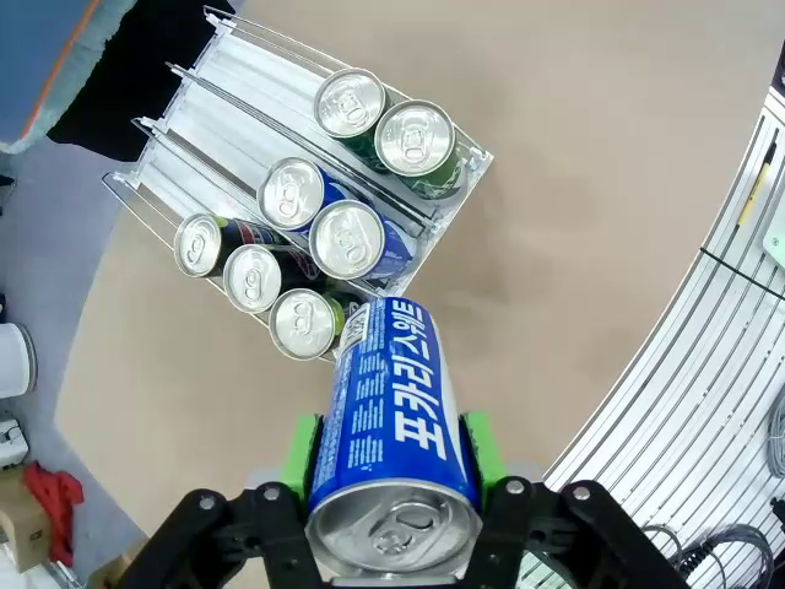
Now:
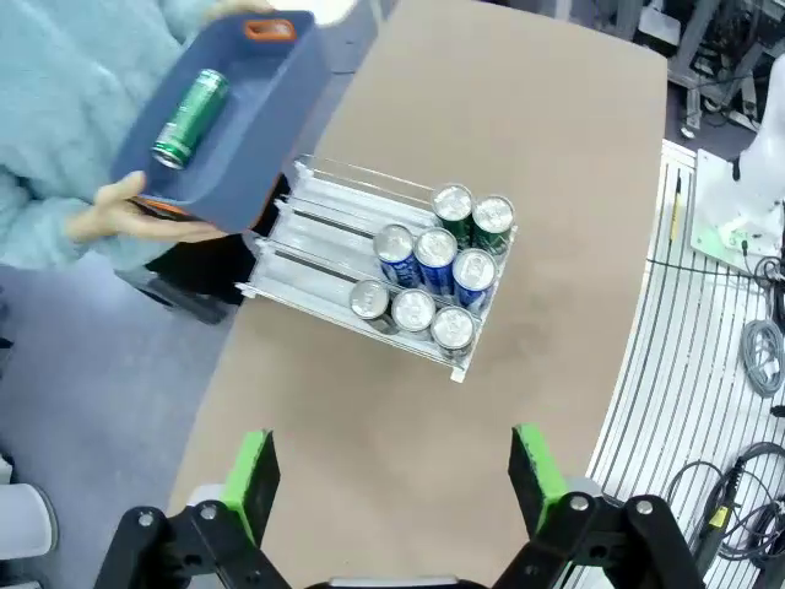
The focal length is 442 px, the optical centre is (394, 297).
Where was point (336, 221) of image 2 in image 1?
[239, 99]
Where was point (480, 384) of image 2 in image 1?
hidden
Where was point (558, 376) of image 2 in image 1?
[494, 398]
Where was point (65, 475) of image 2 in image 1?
[46, 316]
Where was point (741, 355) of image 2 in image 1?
[770, 414]
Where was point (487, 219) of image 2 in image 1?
[399, 145]
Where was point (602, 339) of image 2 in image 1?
[580, 364]
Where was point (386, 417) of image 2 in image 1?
[254, 383]
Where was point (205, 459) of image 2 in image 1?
[83, 371]
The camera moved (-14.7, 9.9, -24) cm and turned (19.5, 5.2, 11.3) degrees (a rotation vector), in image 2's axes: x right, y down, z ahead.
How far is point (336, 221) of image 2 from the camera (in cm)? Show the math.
Same point in image 1: (239, 99)
Lens distortion: too large to triangulate
Depth: about 71.1 cm
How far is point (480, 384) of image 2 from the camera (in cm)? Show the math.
Same point in image 1: hidden, so can't triangulate
Depth: about 62.2 cm
